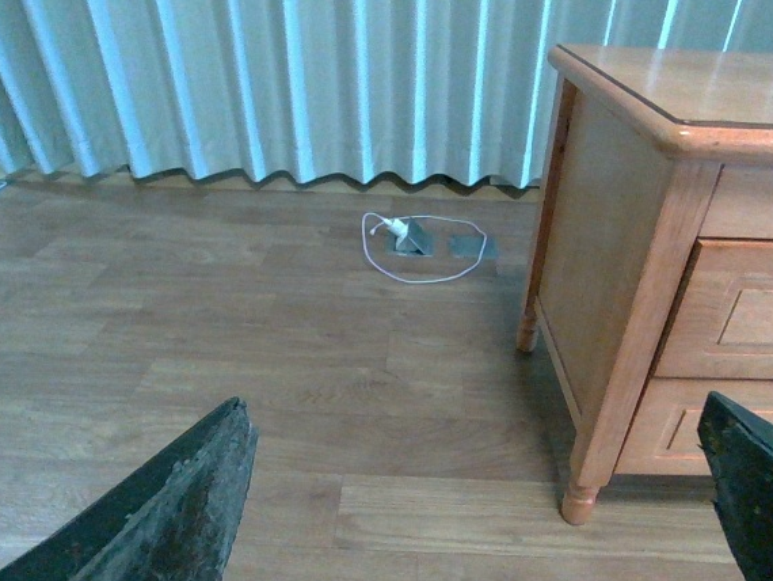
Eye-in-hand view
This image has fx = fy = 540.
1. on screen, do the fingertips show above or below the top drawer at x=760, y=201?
Below
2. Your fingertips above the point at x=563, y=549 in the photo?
Yes
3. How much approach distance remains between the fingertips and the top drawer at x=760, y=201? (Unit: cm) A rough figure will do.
Approximately 34 cm
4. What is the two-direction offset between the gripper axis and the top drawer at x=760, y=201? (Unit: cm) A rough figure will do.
26 cm to the right / 7 cm down
